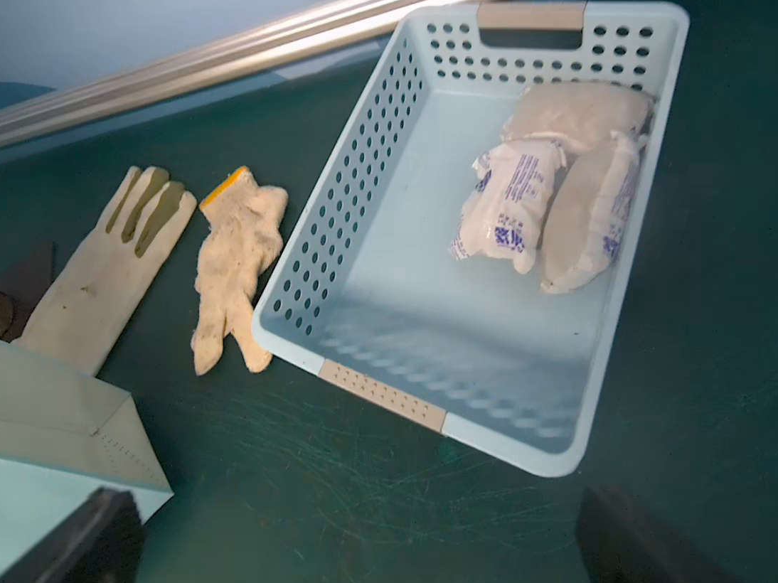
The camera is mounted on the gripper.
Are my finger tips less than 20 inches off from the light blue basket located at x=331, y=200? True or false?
True
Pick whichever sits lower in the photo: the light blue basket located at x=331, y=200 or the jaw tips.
The jaw tips
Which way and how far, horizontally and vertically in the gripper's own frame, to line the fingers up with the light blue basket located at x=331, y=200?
Left 0.7 inches, down 2.1 inches
